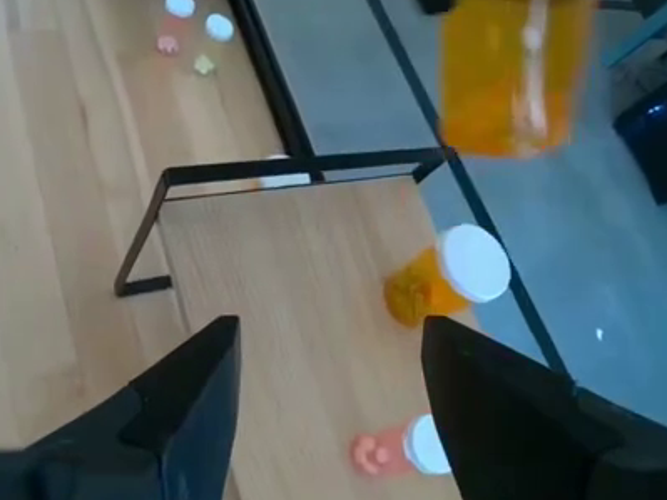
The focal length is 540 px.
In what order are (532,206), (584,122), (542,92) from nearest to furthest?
(542,92) → (532,206) → (584,122)

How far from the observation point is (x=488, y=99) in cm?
15.8

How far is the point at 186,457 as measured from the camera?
69 millimetres

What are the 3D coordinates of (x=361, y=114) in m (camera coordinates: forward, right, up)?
(1.906, 0.092, 0.472)

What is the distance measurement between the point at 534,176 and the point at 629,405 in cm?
88.1

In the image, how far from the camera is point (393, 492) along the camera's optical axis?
0.967 feet

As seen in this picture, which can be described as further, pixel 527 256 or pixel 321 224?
pixel 527 256

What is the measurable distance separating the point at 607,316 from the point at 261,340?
200.1cm

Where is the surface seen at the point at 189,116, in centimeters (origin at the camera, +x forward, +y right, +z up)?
(51.7, -14.2, 13.1)

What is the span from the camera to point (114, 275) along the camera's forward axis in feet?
1.366

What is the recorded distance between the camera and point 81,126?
45.6 cm

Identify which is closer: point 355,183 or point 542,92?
point 542,92

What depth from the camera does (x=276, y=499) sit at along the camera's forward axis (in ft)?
0.861

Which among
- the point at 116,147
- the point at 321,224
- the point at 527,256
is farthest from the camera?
the point at 527,256

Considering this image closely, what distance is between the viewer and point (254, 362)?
29.0 cm

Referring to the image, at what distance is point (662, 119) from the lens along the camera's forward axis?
2.518 meters

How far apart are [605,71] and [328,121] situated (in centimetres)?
179.1

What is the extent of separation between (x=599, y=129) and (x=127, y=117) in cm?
254.8

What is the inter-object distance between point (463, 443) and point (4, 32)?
0.538m

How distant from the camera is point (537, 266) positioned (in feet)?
6.428

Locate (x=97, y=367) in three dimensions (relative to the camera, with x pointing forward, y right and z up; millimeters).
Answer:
(381, -175, -87)

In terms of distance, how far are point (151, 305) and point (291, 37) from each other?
1689 mm

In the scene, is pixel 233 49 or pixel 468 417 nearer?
pixel 468 417
